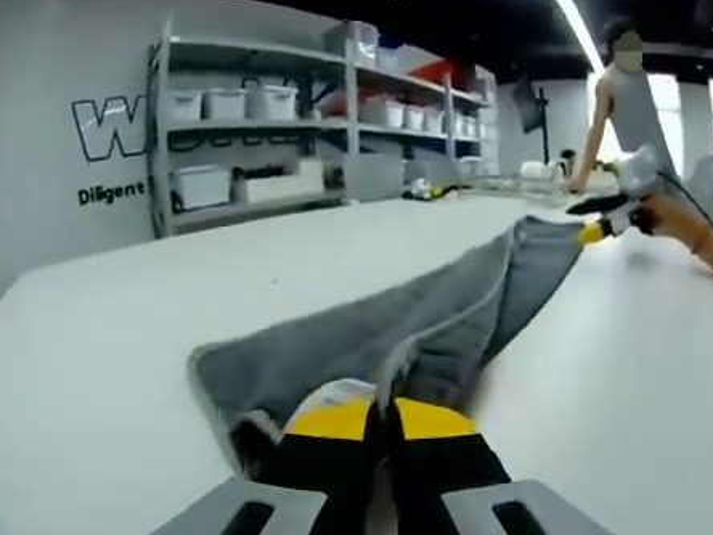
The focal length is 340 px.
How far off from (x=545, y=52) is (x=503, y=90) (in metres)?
1.288

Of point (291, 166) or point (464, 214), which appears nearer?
point (464, 214)

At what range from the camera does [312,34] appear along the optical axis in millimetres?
2834

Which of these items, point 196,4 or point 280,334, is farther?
point 196,4

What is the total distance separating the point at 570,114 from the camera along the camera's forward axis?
486.8 centimetres

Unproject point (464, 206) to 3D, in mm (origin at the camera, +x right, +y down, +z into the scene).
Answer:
(379, -213, 1144)

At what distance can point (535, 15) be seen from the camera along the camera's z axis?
284.4 centimetres

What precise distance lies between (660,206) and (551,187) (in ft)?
2.503

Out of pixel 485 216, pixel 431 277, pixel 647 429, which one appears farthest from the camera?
pixel 485 216

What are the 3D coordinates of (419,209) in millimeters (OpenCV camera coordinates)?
(208, -190, 1099)

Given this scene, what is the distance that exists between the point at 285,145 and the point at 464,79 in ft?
11.471

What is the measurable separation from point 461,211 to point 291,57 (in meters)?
2.027

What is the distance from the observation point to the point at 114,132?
1860mm

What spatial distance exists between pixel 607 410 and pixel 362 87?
3.763 m

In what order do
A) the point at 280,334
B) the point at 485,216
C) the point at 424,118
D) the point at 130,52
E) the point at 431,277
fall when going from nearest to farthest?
the point at 280,334 → the point at 431,277 → the point at 485,216 → the point at 130,52 → the point at 424,118

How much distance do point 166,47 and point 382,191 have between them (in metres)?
1.893

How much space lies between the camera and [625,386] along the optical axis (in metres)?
0.172

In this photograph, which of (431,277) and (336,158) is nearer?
(431,277)

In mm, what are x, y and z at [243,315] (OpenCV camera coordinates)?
(-121, 52, 348)

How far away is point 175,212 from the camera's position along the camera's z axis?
203.2cm

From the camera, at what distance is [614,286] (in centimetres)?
34.2

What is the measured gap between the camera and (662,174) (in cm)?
35.1

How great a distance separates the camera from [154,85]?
191.4 cm
